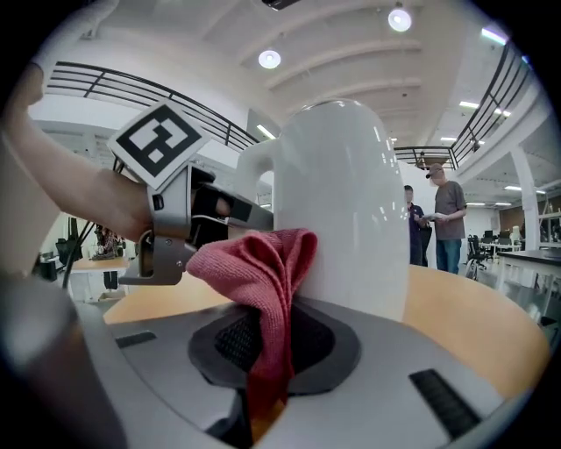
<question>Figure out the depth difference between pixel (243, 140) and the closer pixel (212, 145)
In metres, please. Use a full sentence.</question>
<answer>Along the optical axis, pixel (243, 140) is offset behind pixel (212, 145) by 0.87 m.</answer>
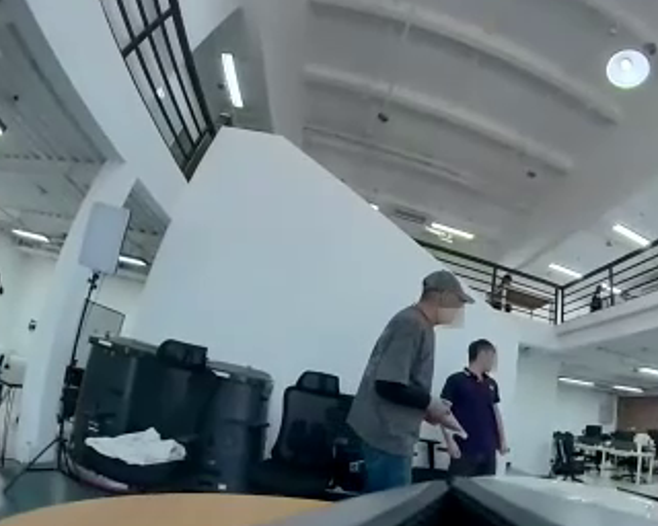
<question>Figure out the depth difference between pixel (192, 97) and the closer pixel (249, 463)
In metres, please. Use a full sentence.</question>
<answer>Along the optical axis, pixel (192, 97) is offset behind pixel (249, 463) by 1.62 m.</answer>
